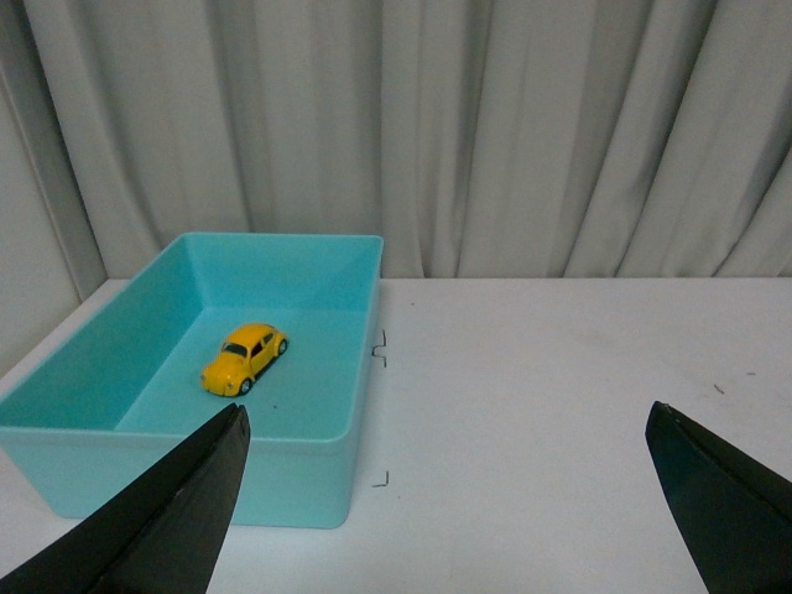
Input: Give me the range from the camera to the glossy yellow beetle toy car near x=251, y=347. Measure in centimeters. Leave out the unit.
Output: 47.1
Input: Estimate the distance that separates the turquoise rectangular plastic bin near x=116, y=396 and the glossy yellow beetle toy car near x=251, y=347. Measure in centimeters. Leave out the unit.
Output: 12.3
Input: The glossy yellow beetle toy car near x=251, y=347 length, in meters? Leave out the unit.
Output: 0.083
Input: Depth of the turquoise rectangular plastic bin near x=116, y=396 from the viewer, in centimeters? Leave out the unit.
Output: 43.5
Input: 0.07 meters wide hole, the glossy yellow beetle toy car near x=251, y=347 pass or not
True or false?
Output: true
